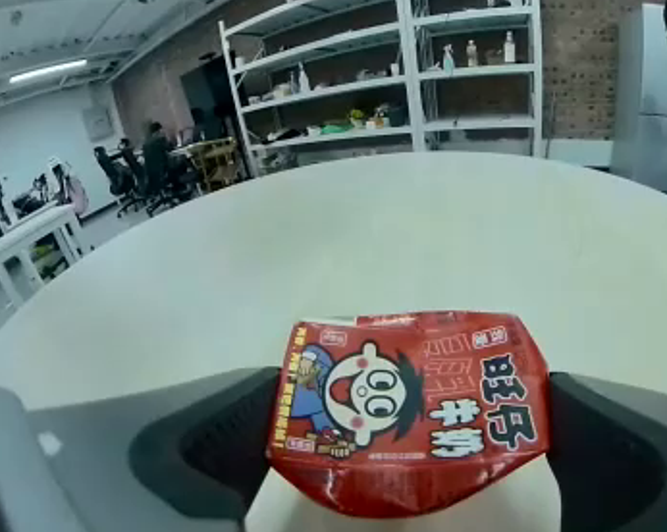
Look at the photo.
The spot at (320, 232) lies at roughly 372 mm from the camera.
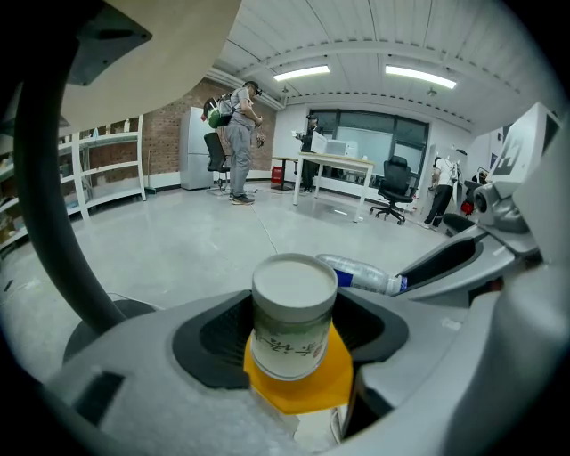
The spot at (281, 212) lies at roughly 1595 mm from the camera.
